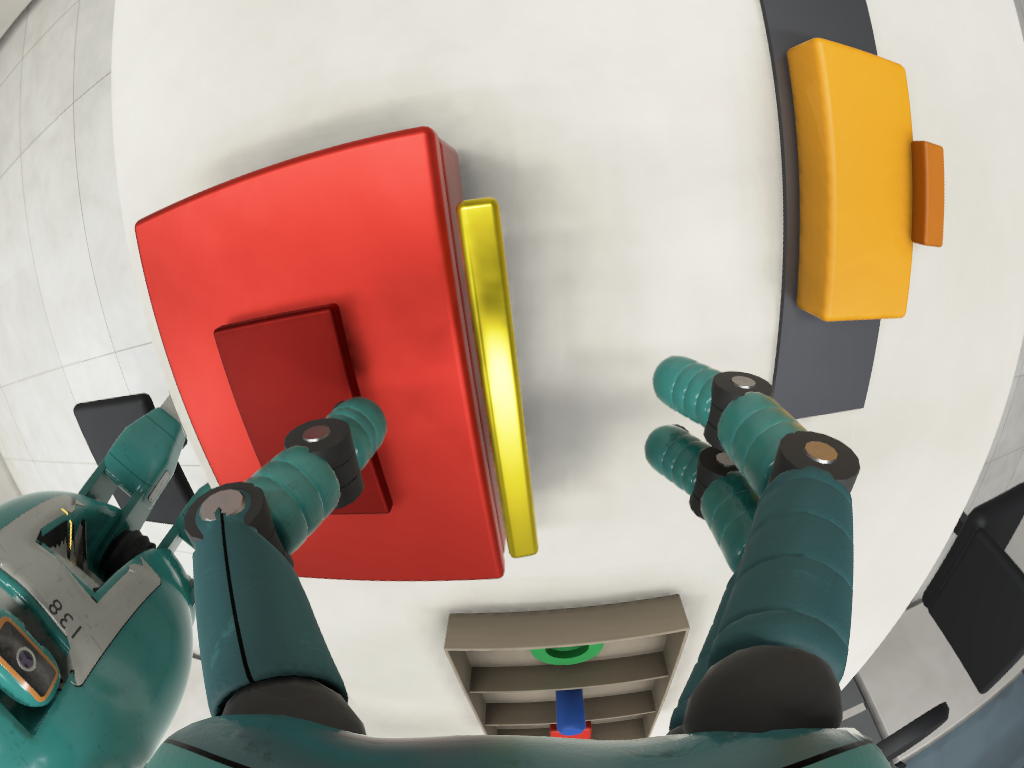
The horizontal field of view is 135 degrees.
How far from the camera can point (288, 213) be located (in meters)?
0.131

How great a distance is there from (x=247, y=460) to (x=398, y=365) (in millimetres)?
93

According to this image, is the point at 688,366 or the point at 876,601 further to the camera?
the point at 876,601

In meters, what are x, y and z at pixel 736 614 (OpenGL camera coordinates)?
(0.028, -0.029, -0.044)

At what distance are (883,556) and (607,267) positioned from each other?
0.397 m

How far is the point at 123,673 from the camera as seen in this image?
0.866 ft

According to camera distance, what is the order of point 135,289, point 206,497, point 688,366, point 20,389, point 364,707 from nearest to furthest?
point 206,497 < point 688,366 < point 364,707 < point 135,289 < point 20,389

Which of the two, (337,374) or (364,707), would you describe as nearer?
(337,374)

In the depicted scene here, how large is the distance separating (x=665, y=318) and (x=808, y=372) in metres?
0.099

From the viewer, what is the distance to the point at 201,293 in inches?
5.56

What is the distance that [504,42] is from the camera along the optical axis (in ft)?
0.508

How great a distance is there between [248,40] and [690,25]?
22.3 centimetres

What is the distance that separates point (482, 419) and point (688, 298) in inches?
4.63

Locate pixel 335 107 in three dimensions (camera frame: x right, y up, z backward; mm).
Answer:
(-84, 132, -167)

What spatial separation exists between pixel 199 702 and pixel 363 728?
3.221 m

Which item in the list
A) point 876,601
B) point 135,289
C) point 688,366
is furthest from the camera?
point 135,289

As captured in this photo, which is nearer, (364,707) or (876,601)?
(876,601)

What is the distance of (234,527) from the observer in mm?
68

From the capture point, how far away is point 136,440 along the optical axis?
0.559m

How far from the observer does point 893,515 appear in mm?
267

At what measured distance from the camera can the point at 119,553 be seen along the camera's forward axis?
460mm

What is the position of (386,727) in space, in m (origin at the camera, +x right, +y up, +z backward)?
(-0.165, -0.451, -0.430)

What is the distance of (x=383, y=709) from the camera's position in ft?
1.318
